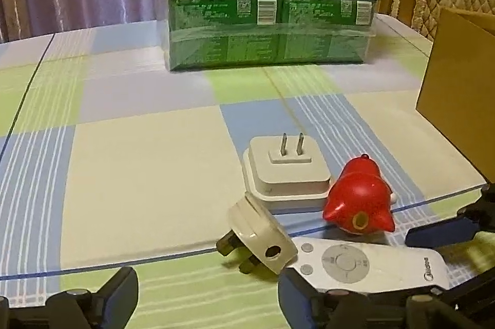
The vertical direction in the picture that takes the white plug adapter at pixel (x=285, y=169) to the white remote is down.
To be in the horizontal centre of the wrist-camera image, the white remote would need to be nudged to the left.
